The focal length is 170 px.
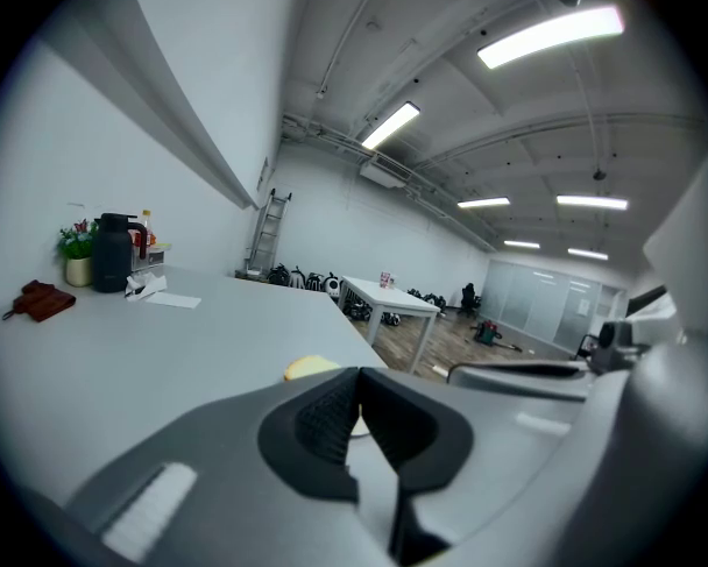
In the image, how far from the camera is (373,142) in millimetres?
2193

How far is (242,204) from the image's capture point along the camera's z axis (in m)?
2.12

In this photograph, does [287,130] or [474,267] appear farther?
[474,267]

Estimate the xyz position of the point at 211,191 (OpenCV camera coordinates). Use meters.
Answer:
(-1.208, -0.777, 1.139)

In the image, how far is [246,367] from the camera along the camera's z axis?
0.904 ft

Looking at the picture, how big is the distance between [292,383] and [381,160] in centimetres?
382.4

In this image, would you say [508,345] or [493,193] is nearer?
[508,345]

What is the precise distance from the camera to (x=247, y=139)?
1.19 metres

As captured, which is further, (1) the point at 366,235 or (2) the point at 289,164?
(1) the point at 366,235

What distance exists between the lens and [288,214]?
3153mm

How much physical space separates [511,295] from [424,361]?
17.306ft

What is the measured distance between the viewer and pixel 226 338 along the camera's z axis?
330 mm

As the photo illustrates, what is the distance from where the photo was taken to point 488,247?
17.158 feet

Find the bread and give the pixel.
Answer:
(310, 366)

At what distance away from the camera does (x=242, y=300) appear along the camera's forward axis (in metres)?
0.54

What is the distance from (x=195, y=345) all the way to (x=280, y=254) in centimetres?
325.4

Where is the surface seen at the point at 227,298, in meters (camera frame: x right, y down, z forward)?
(-0.427, 0.053, 0.519)

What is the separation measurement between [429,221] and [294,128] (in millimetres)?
3836
